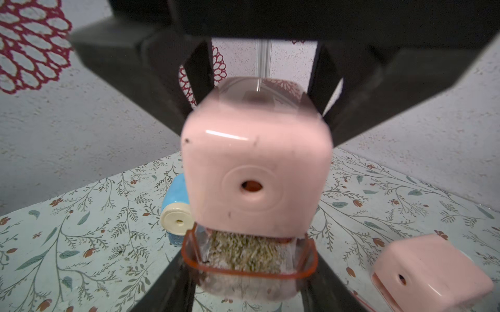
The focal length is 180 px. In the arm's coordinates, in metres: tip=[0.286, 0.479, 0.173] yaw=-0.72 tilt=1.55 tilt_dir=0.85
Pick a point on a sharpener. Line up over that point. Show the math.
Sharpener: at (257, 167)
Going straight down, the gripper lands at: (248, 252)
Error right in the picture ≈ 0.004 m
Error up in the picture ≈ -0.014 m (as if seen from straight overhead; perspective puts the point's pixel above the landing spot)
Picture right, in the arm's axes = (cos(yaw), sin(yaw)) = (cos(-0.72), sin(-0.72)) = (0.752, -0.659)
Picture up, in the arm's axes = (-sin(yaw), cos(yaw)) = (0.659, 0.752)
Move = error right × picture right + error up × picture up = 0.004 × (0.752, -0.659) + (-0.014) × (0.659, 0.752) = (-0.006, -0.013) m
Goal = tip + move = (0.286, 0.479) + (-0.006, -0.013) = (0.280, 0.466) m
Length of the move = √((-0.006)² + (-0.013)²) = 0.014 m
Lined up to begin with (within 0.02 m)? 0.014 < 0.02, so yes
